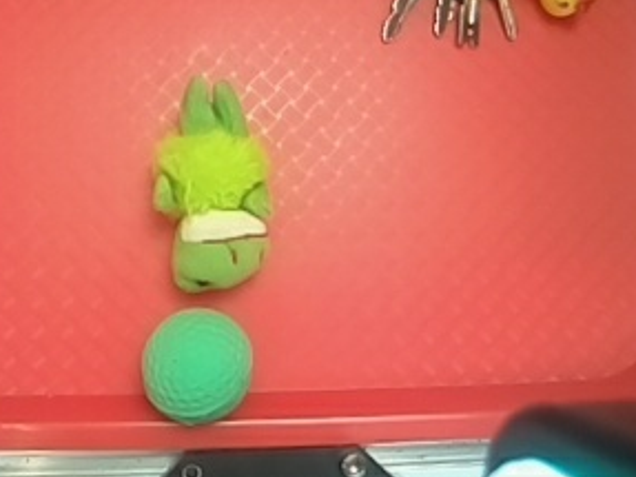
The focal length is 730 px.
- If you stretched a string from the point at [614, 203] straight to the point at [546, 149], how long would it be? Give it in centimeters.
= 3.5
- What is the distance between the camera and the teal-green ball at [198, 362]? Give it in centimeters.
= 25.3
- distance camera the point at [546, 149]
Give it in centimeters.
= 30.7
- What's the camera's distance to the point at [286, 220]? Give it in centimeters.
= 29.0
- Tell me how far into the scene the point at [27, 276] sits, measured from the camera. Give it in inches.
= 10.8
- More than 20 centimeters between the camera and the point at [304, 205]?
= Yes
